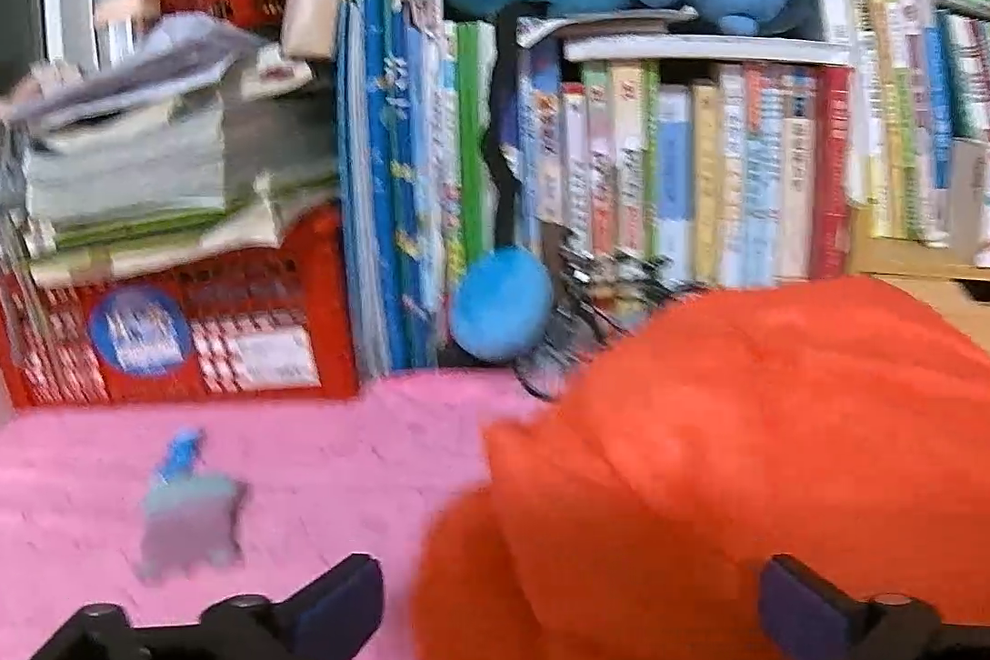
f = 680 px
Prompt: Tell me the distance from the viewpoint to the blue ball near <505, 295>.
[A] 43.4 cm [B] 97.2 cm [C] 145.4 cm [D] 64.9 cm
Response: [A]

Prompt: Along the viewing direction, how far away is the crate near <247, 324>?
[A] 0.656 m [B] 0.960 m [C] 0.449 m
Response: [C]

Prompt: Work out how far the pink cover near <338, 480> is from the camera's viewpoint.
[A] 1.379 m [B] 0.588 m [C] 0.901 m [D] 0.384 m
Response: [D]

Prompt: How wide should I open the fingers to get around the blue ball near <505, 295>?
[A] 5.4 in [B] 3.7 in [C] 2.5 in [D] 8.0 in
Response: [C]

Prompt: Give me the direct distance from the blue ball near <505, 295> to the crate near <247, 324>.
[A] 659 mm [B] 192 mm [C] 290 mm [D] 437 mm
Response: [B]

